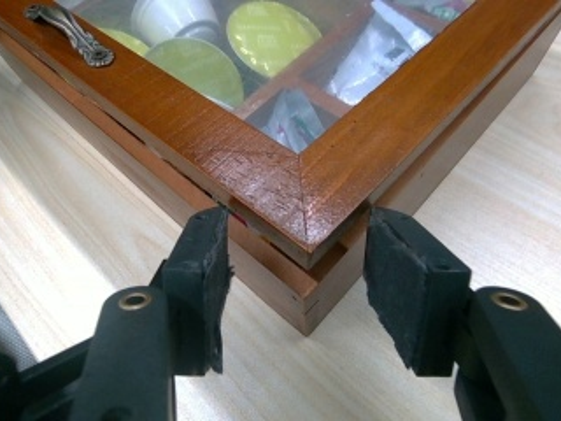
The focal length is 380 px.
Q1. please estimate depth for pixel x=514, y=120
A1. 0.201 metres

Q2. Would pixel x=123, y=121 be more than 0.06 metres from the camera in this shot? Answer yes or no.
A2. yes

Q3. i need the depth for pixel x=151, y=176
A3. 0.149 metres

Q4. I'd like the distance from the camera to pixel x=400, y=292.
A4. 0.081 metres

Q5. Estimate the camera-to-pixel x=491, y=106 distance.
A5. 0.169 metres

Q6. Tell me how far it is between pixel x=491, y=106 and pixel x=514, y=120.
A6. 0.043 metres

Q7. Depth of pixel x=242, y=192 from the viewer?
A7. 0.093 metres

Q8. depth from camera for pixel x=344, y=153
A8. 0.097 metres

